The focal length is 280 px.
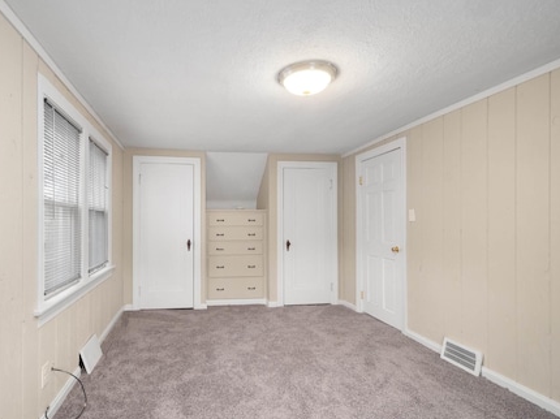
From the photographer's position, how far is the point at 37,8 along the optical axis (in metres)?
1.14

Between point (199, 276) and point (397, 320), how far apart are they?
92.9 inches

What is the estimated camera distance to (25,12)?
116 cm

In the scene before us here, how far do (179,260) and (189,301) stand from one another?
56 cm

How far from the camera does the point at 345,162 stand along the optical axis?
4.11 m

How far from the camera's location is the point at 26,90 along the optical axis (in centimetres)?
125

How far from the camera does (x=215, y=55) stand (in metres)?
1.60

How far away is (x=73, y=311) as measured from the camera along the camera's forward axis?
1703 millimetres

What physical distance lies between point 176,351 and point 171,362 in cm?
19

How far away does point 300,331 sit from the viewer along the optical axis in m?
2.98

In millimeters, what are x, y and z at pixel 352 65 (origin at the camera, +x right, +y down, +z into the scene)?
(390, -853, 1865)

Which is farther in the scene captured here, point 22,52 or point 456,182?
point 456,182

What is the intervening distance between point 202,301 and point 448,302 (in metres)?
2.65

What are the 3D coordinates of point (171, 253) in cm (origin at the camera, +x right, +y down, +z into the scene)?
(-149, 59, 348)

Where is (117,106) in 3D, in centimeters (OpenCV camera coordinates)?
(-137, -85, 217)

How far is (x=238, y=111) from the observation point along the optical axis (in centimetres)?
245

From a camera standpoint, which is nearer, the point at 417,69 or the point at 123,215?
the point at 417,69

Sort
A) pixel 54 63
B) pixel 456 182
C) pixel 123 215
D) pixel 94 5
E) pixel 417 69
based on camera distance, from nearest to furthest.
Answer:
1. pixel 94 5
2. pixel 54 63
3. pixel 417 69
4. pixel 456 182
5. pixel 123 215

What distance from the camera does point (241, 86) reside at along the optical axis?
6.55 ft

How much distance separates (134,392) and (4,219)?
137cm

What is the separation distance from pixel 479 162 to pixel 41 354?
10.6 ft

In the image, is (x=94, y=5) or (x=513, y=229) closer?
(x=94, y=5)

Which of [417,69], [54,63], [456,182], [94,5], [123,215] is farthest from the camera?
[123,215]
